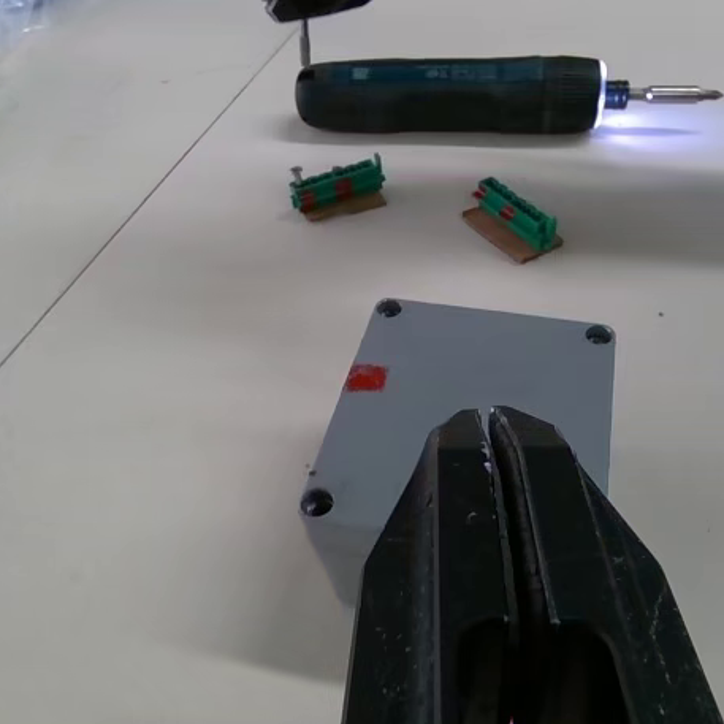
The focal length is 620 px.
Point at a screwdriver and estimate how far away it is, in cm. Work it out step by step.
Pixel: (536, 94)
Endpoints: (297, 95), (721, 95)
Size in the image = 721 - 297 = 424 px
Physical size: about 24.0 cm
Distance from the camera = focal length * physical size / size in the image = 620 * 24.0 / 424 = 35.1 cm
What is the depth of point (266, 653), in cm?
16.9
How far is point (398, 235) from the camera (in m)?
0.30
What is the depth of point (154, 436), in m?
0.22
